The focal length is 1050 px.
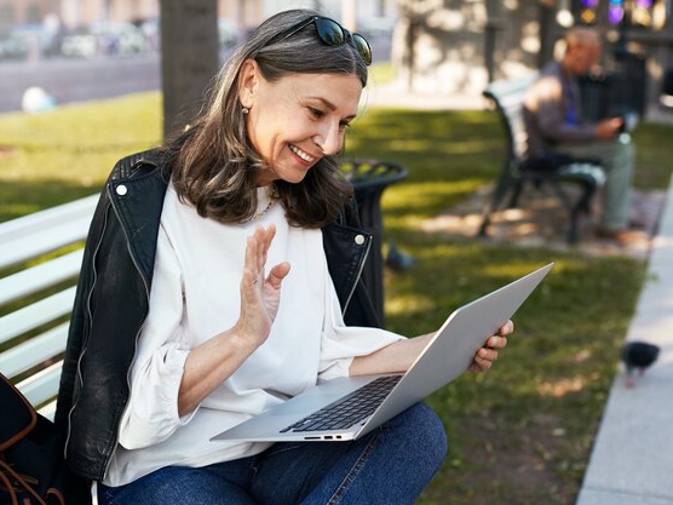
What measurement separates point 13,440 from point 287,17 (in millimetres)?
1054

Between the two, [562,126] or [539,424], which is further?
[562,126]

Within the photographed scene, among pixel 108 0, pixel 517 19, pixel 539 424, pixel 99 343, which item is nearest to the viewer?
pixel 99 343

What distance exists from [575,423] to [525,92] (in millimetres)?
3945

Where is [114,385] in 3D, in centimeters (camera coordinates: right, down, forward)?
(-45, 27, 214)

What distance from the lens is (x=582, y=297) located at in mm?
5994

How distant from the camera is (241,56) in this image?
7.57 feet

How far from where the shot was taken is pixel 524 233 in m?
7.51

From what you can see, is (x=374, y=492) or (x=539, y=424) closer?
(x=374, y=492)

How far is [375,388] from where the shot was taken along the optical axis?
95.7 inches

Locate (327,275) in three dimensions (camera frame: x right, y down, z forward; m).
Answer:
(-0.02, 0.06, 2.57)

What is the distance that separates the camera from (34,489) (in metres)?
2.07

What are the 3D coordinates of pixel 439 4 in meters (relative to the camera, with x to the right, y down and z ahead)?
(1.64, -3.93, 16.66)

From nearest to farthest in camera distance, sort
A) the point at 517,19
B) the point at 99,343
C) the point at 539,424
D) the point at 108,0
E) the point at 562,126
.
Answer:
the point at 99,343 → the point at 539,424 → the point at 562,126 → the point at 517,19 → the point at 108,0

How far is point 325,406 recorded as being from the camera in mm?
2317

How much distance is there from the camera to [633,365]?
4.58 m

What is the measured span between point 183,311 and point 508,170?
17.5ft

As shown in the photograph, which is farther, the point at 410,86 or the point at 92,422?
the point at 410,86

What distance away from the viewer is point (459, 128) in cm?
1284

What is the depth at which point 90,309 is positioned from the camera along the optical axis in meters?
2.20

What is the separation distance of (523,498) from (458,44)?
13744 mm

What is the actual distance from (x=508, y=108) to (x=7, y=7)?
122ft

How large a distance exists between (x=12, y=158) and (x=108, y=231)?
7.80 metres
